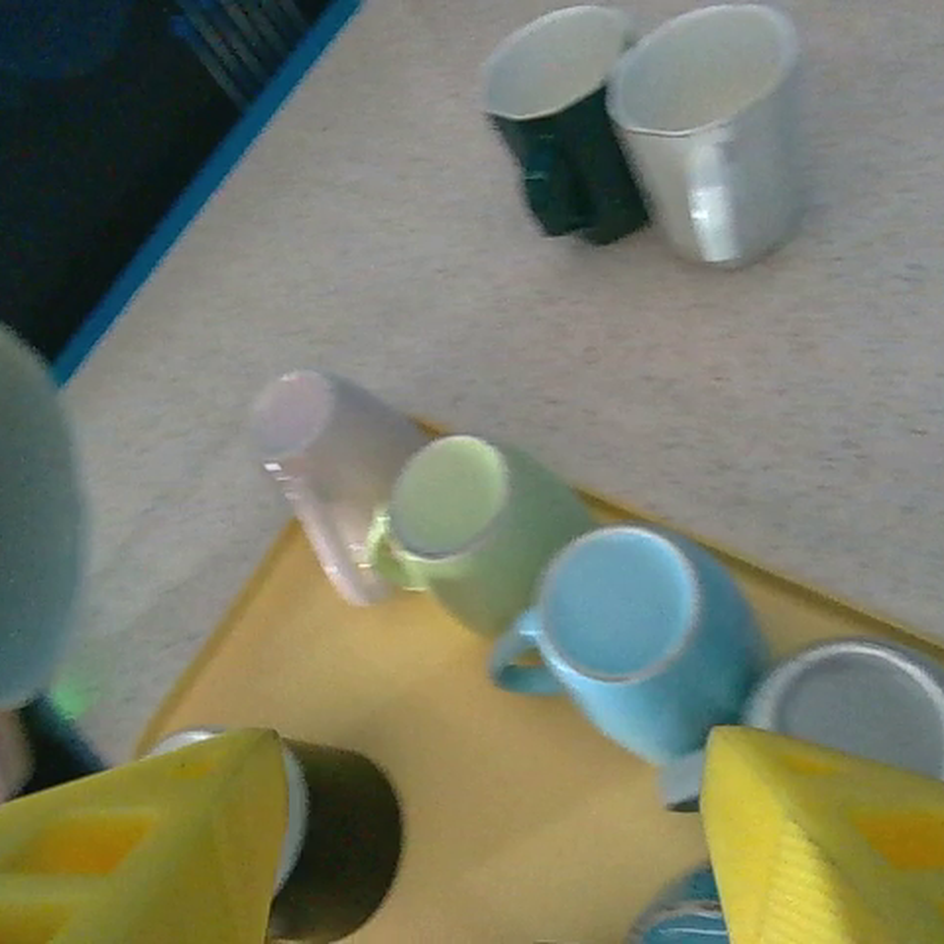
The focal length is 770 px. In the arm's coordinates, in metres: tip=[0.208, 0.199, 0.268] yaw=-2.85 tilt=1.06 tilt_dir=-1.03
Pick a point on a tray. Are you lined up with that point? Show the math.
Tray: at (541, 836)
Spot straight below the gripper: (763, 889)
Gap right in the image ≈ -0.088 m
Gap up in the image ≈ 0.022 m
Image right, in the arm's axes = (cos(yaw), sin(yaw)) = (cos(-2.85), sin(-2.85)) = (-0.958, -0.287)
Image up, in the arm's axes = (-sin(yaw), cos(yaw)) = (0.287, -0.958)
Move = gap right · image right + gap up · image up = -0.088 · (-0.958, -0.287) + 0.022 · (0.287, -0.958) = (0.091, 0.004) m
Target = tip + move = (0.208, 0.199) + (0.091, 0.004) = (0.299, 0.203) m
Distance to move = √(0.091² + 0.004²) = 0.091 m
Lined up (within 0.02 m)? 0.091 ≥ 0.02, so no
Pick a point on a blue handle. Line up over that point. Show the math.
Blue handle: at (528, 679)
Spot straight below the gripper: (763, 889)
Gap right in the image ≈ -0.083 m
Gap up in the image ≈ 0.084 m
Image right, in the arm's axes = (cos(yaw), sin(yaw)) = (cos(-2.85), sin(-2.85)) = (-0.958, -0.287)
Image up, in the arm's axes = (-sin(yaw), cos(yaw)) = (0.287, -0.958)
Move = gap right · image right + gap up · image up = -0.083 · (-0.958, -0.287) + 0.084 · (0.287, -0.958) = (0.104, -0.057) m
Target = tip + move = (0.208, 0.199) + (0.104, -0.057) = (0.312, 0.142) m
Distance to move = √(0.104² + (-0.057)²) = 0.119 m
Lined up before the move (within 0.02 m)? 0.119 ≥ 0.02, so no
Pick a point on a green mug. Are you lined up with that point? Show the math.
Green mug: at (474, 520)
Spot straight below the gripper: (763, 889)
Gap right in the image ≈ -0.071 m
Gap up in the image ≈ 0.124 m
Image right, in the arm's axes = (cos(yaw), sin(yaw)) = (cos(-2.85), sin(-2.85)) = (-0.958, -0.287)
Image up, in the arm's axes = (-sin(yaw), cos(yaw)) = (0.287, -0.958)
Move = gap right · image right + gap up · image up = -0.071 · (-0.958, -0.287) + 0.124 · (0.287, -0.958) = (0.104, -0.098) m
Target = tip + move = (0.208, 0.199) + (0.104, -0.098) = (0.312, 0.101) m
Distance to move = √(0.104² + (-0.098)²) = 0.143 m
Lined up (within 0.02 m)? 0.143 ≥ 0.02, so no
